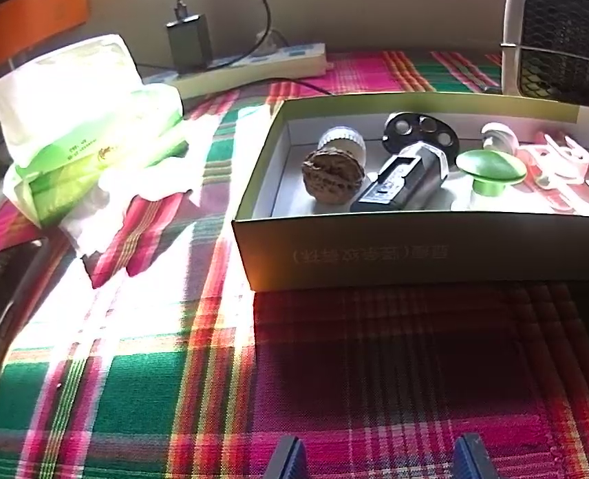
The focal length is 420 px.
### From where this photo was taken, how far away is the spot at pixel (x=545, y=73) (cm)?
27.5cm.

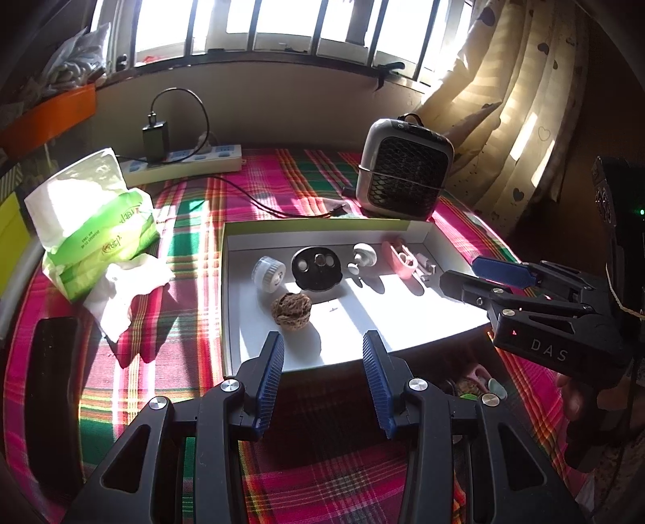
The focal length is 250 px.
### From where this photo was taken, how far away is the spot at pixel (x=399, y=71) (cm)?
45.8cm.

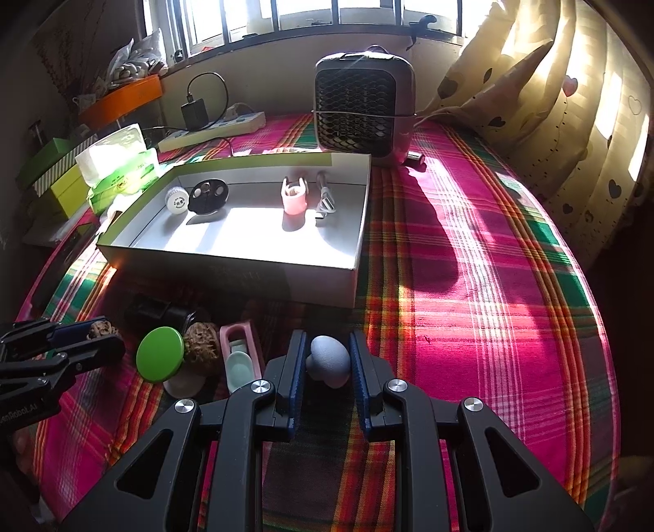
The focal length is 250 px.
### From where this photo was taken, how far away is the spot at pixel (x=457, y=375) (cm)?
11.7cm.

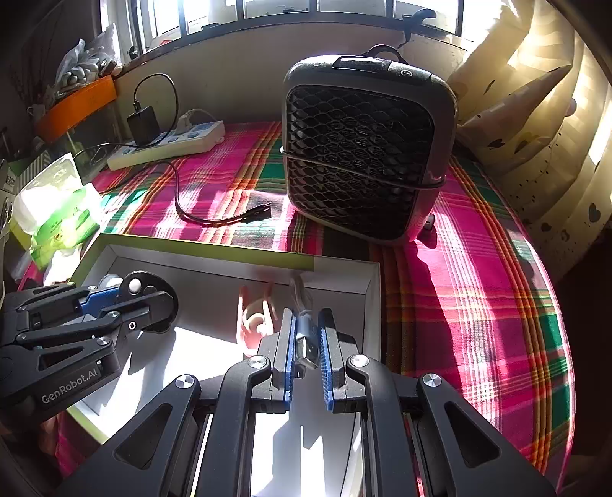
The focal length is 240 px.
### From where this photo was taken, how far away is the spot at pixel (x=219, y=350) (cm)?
13.4cm.

